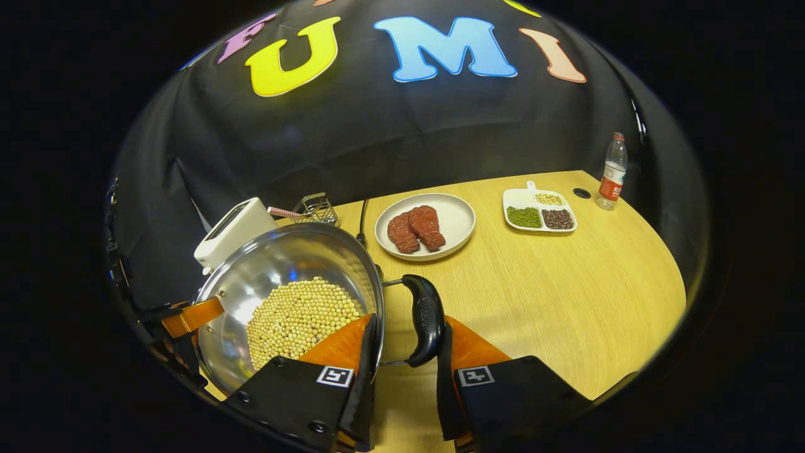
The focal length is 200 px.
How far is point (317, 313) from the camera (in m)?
0.20
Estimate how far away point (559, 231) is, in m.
0.31
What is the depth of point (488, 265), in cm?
32.0
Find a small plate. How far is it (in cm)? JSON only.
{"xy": [454, 209], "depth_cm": 45.1}
